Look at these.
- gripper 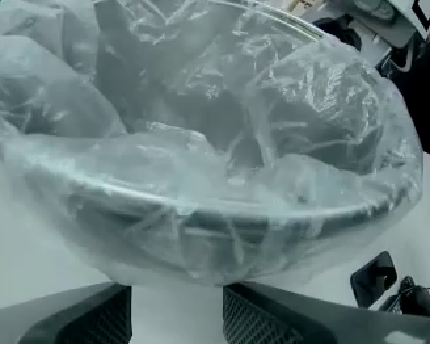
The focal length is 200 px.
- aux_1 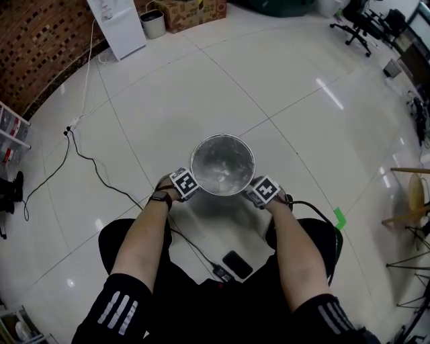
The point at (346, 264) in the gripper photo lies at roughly 0.38 meters from the camera.
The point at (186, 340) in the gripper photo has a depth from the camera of 0.23 meters.
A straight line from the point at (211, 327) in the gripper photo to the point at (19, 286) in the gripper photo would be 0.32 meters long.
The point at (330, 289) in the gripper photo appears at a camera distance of 0.34 meters.
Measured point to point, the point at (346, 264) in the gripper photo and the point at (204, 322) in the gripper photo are 0.33 meters apart.
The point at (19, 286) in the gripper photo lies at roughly 0.19 meters from the camera.
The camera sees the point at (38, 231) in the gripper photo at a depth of 0.25 meters.
